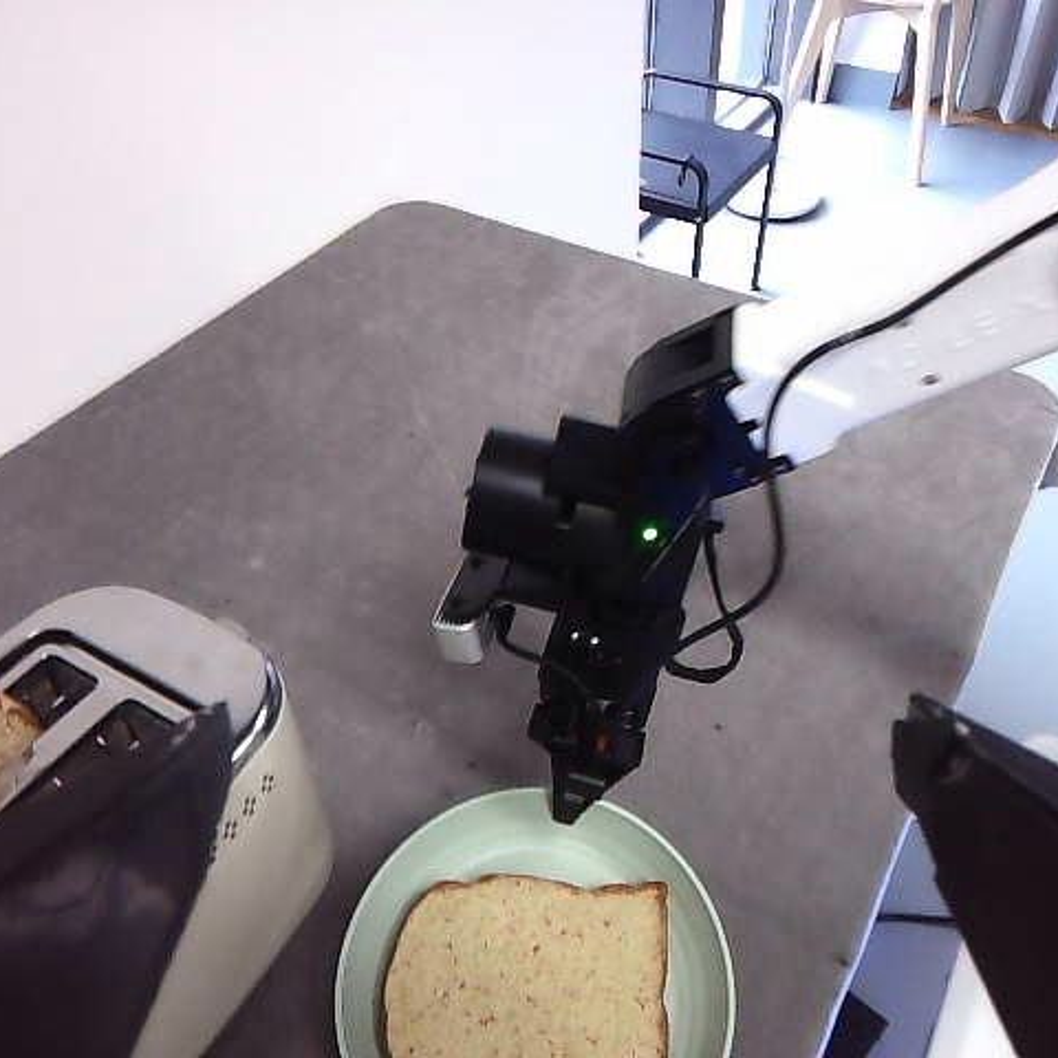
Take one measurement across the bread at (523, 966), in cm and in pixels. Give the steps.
True size ≈ 14.7 cm
Edge pixels: (391, 966), (666, 966)
Apparent size = 666 - 391 = 275 px
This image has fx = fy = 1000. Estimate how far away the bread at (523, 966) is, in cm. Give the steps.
Depth = focal length × true size / apparent size = 1000 × 14.7 / 275 = 53.5 cm
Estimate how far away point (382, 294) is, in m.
1.043
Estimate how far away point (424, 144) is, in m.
1.214
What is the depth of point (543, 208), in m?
1.521
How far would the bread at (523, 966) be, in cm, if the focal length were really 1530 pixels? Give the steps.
Depth = focal length × true size / apparent size = 1530 × 14.7 / 275 = 81.8 cm
